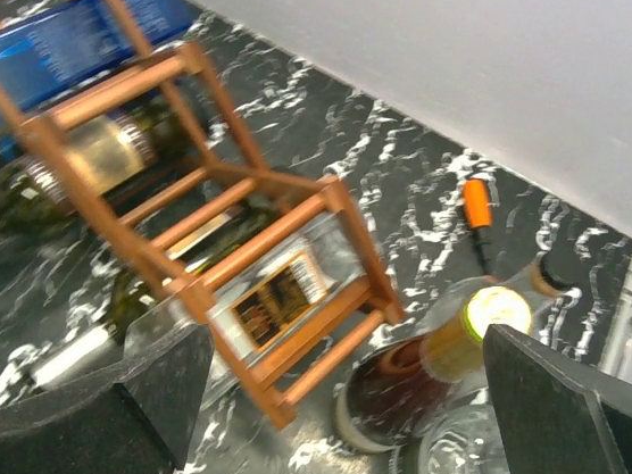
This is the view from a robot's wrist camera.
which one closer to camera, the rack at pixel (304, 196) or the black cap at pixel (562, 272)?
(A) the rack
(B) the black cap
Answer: B
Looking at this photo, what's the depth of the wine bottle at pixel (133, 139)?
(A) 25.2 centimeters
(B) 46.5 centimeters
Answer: B
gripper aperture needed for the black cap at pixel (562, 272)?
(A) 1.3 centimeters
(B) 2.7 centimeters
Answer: B
